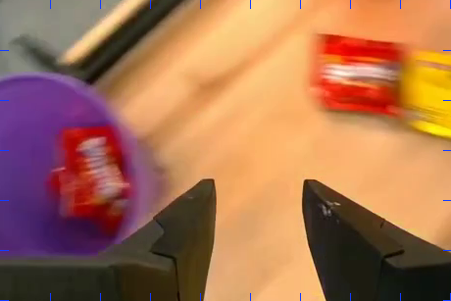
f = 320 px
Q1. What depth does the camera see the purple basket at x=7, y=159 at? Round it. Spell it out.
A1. Twenty-six centimetres

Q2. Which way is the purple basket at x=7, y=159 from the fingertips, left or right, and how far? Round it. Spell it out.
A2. Left: twenty centimetres

